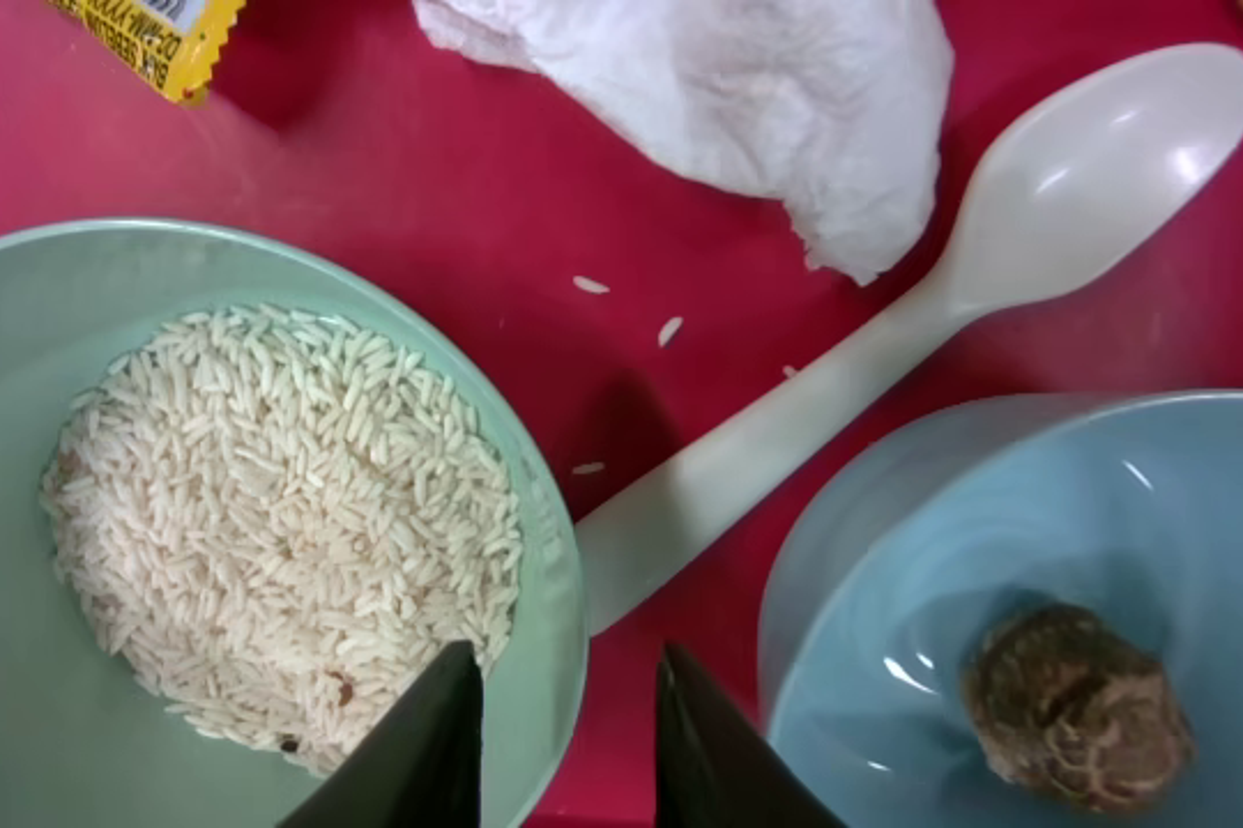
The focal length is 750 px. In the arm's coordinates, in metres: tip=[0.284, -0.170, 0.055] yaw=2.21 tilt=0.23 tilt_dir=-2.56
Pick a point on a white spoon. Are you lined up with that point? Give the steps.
White spoon: at (1117, 148)
Where the gripper would land: (565, 546)
Error right in the picture: about 0.093 m
Error up in the picture: about 0.072 m
Picture right, in the arm's axes = (cos(yaw), sin(yaw)) = (cos(2.21), sin(2.21)) = (-0.597, 0.803)
Picture up, in the arm's axes = (-sin(yaw), cos(yaw)) = (-0.803, -0.597)
Move = error right * picture right + error up * picture up = 0.093 * (-0.597, 0.803) + 0.072 * (-0.803, -0.597) = (-0.113, 0.032) m
New position = tip + move = (0.284, -0.170) + (-0.113, 0.032) = (0.171, -0.138) m
Distance to move = sqrt((-0.113)^2 + 0.032^2) = 0.117 m
Lined up (within 0.02 m)? 0.117 >= 0.02, so no
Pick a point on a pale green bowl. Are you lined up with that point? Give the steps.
Pale green bowl: at (3, 727)
Where the gripper would land: (565, 546)
Error right in the picture: about -0.101 m
Error up in the picture: about -0.032 m
Picture right, in the arm's axes = (cos(yaw), sin(yaw)) = (cos(2.21), sin(2.21)) = (-0.597, 0.803)
Picture up, in the arm's axes = (-sin(yaw), cos(yaw)) = (-0.803, -0.597)
Move = error right * picture right + error up * picture up = -0.101 * (-0.597, 0.803) + (-0.032) * (-0.803, -0.597) = (0.086, -0.062) m
New position = tip + move = (0.284, -0.170) + (0.086, -0.062) = (0.370, -0.232) m
Distance to move = sqrt(0.086^2 + (-0.062)^2) = 0.106 m
Lined up (within 0.02 m)? 0.106 >= 0.02, so no
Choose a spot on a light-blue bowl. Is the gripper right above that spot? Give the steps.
Light-blue bowl: at (1117, 507)
Where the gripper would land: (565, 546)
Error right in the picture: about 0.114 m
Error up in the picture: about 0.004 m
Picture right, in the arm's axes = (cos(yaw), sin(yaw)) = (cos(2.21), sin(2.21)) = (-0.597, 0.803)
Picture up, in the arm's axes = (-sin(yaw), cos(yaw)) = (-0.803, -0.597)
Move = error right * picture right + error up * picture up = 0.114 * (-0.597, 0.803) + 0.004 * (-0.803, -0.597) = (-0.071, 0.089) m
New position = tip + move = (0.284, -0.170) + (-0.071, 0.089) = (0.213, -0.081) m
Distance to move = sqrt((-0.071)^2 + 0.089^2) = 0.114 m
Lined up (within 0.02 m)? 0.114 >= 0.02, so no
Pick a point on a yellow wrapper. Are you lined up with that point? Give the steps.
Yellow wrapper: at (150, 42)
Where the gripper would land: (565, 546)
Error right in the picture: about -0.066 m
Error up in the picture: about 0.085 m
Picture right, in the arm's axes = (cos(yaw), sin(yaw)) = (cos(2.21), sin(2.21)) = (-0.597, 0.803)
Picture up, in the arm's axes = (-sin(yaw), cos(yaw)) = (-0.803, -0.597)
Move = error right * picture right + error up * picture up = -0.066 * (-0.597, 0.803) + 0.085 * (-0.803, -0.597) = (-0.029, -0.104) m
New position = tip + move = (0.284, -0.170) + (-0.029, -0.104) = (0.255, -0.274) m
Distance to move = sqrt((-0.029)^2 + (-0.104)^2) = 0.108 m
Lined up (within 0.02 m)? 0.108 >= 0.02, so no
